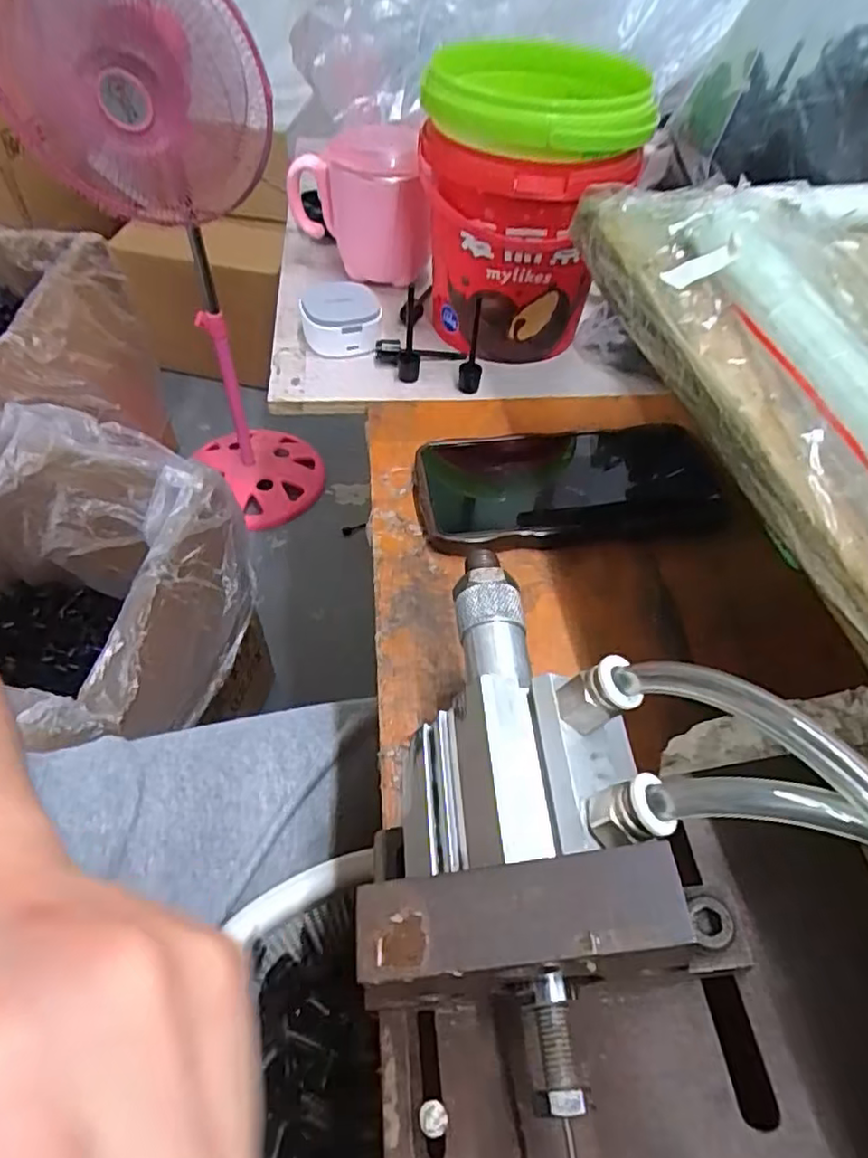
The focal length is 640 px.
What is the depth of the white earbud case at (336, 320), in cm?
45.1
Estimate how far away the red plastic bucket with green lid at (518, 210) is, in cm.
41.8
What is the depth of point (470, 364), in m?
0.398
